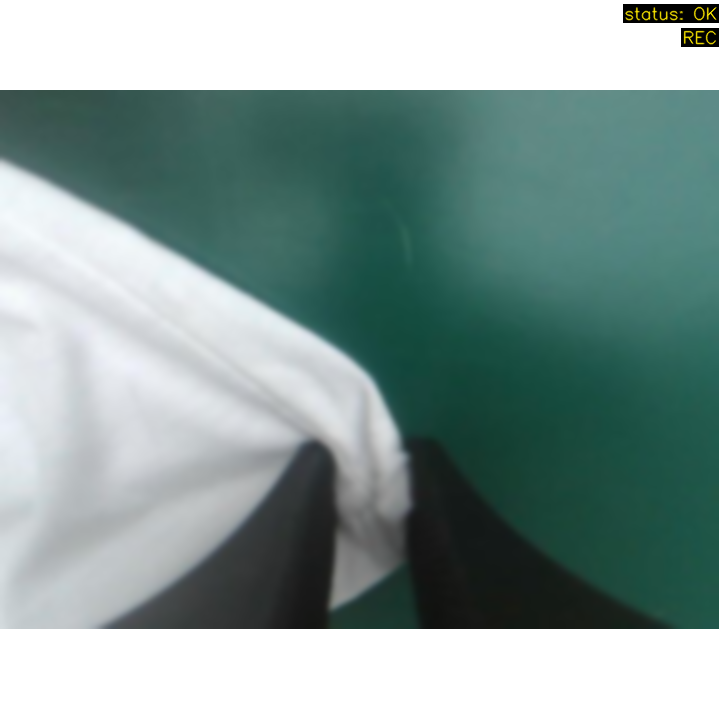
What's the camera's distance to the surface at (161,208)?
about 9.5 cm
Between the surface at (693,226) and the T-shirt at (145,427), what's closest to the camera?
the surface at (693,226)
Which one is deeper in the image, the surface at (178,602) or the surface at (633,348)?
the surface at (633,348)
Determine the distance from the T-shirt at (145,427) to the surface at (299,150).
about 6.5 cm
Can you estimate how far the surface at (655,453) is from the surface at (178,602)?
about 9.2 cm
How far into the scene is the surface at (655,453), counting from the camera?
about 11.1 cm
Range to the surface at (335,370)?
about 10.9 cm
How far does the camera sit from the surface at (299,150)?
about 9.1 cm
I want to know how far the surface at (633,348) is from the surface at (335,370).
about 5.5 cm
